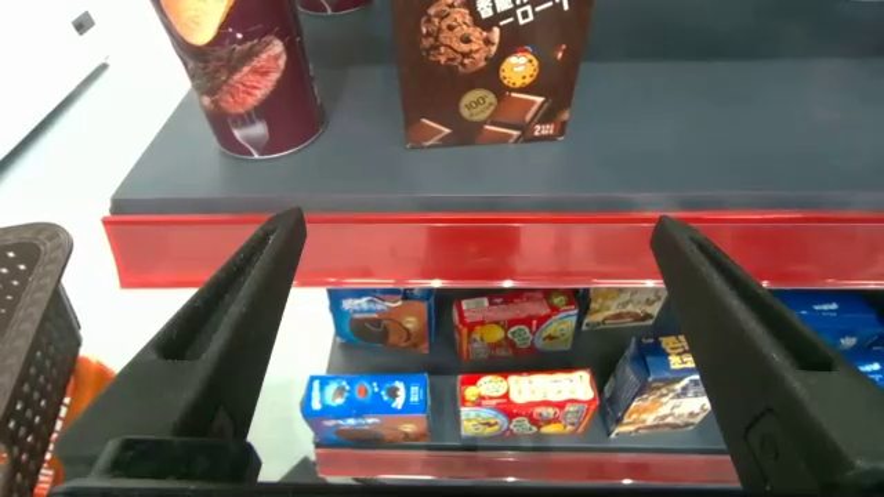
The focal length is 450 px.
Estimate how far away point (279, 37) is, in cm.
20.7
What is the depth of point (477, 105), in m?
0.225
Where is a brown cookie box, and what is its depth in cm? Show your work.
Location: (492, 62)
Edge pixels: (399, 74), (576, 74)
Span in pixels = 576 − 399 = 177 px
Actual span ≈ 8.4 cm
Depth = focal length × actual span / span in pixels = 450 × 8.4 / 177 = 21.4 cm
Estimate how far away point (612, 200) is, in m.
0.213
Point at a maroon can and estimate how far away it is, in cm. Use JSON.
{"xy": [249, 69], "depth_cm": 20.9}
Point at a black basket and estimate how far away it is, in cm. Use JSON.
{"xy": [28, 344], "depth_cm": 25.3}
